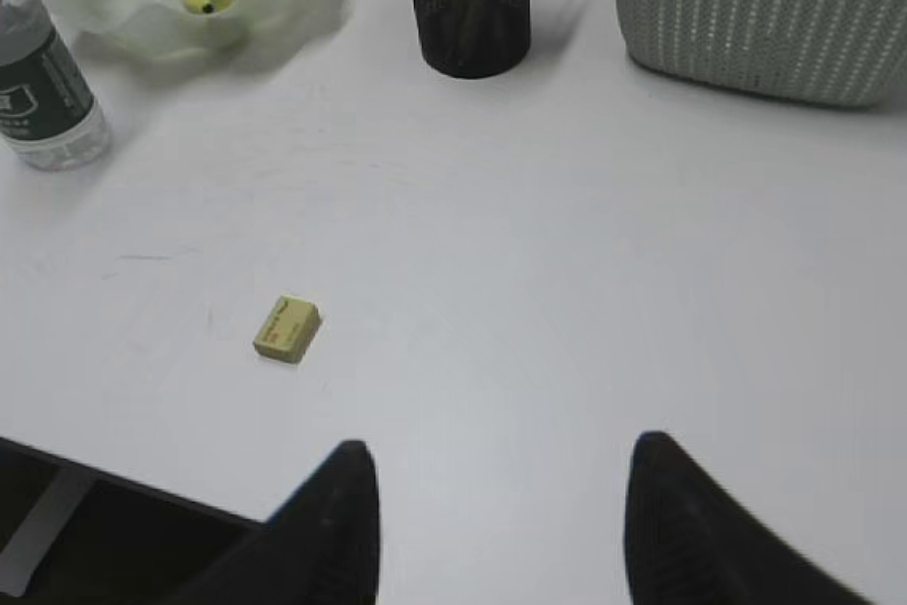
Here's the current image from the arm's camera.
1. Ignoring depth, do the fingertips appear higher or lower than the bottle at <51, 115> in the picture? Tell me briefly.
In the picture, the fingertips appear lower than the bottle at <51, 115>.
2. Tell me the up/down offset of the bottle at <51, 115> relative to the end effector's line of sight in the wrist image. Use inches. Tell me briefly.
You need 0.1 in up.
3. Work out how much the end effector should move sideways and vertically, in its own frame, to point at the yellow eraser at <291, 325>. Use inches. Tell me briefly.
It's 4.0 in to the left and 3.3 in down.
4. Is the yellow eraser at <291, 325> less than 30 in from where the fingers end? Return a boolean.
true
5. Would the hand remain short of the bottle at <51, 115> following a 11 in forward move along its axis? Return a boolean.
true
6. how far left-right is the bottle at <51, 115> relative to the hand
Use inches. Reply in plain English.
9.9 in to the left to line up with the bottle at <51, 115>.
